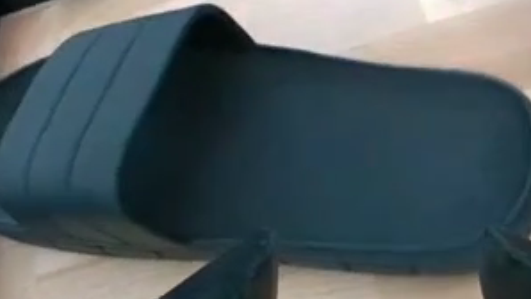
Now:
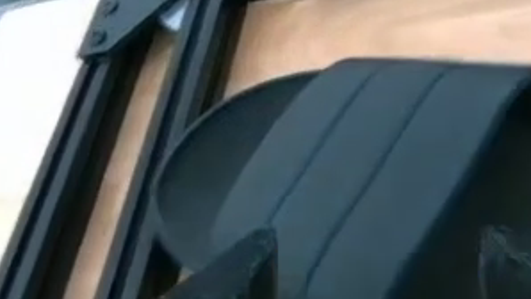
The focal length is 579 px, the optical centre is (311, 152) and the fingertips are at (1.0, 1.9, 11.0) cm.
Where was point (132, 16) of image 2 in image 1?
out of view
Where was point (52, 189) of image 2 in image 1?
out of view
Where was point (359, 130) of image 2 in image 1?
[90, 75]
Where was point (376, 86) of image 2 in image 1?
[98, 46]
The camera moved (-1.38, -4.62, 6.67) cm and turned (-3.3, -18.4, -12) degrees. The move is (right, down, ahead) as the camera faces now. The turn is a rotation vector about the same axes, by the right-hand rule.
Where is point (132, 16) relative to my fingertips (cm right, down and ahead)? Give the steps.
Match in image 1: out of view, so can't triangulate
Depth ~ 29.9 cm
Right of the camera = (x - centre x) * depth / focal length = (132 - 311) * 29.9 / 579 = -9.2 cm
Down from the camera = (y - centre y) * depth / focal length = (16 - 152) * 29.9 / 579 = -7.0 cm
From the fingertips = (right, down, depth) - fingertips = (-9.2, -7.0, 29.9) - (1.0, 1.9, 11.0) = (-10.2, -8.9, 18.9) cm
If I closed now, would that point be between the fingertips? no
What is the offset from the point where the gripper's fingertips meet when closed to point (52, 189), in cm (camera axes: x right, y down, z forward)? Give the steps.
Match in image 1: out of view, so can't triangulate
Depth ~ 26.6 cm
Right of the camera = (x - centre x) * depth / focal length = (52 - 311) * 26.6 / 579 = -11.9 cm
Down from the camera = (y - centre y) * depth / focal length = (189 - 152) * 26.6 / 579 = 1.7 cm
From the fingertips = (right, down, depth) - fingertips = (-11.9, 1.7, 26.6) - (1.0, 1.9, 11.0) = (-12.9, -0.2, 15.6) cm
If I closed now, would that point be between the fingertips? no
